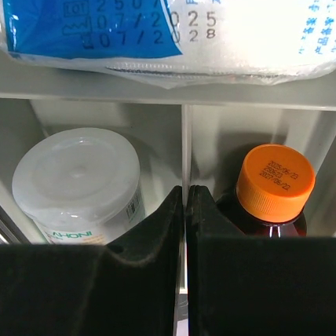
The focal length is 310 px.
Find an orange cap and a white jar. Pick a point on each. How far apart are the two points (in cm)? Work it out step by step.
Orange cap: pixel (274, 183), depth ≈ 11.7 cm
White jar: pixel (78, 186), depth ≈ 11.2 cm
Gap in the image plane ≈ 7.2 cm
Depth gap = 11.7 - 11.2 = 0.5 cm
Total distance = √(gap in the image plane² + depth gap²) = √(7.2² + 0.5²) = 7.2 cm
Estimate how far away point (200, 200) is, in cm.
11.4
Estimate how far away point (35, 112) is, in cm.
14.2
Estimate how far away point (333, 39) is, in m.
0.073
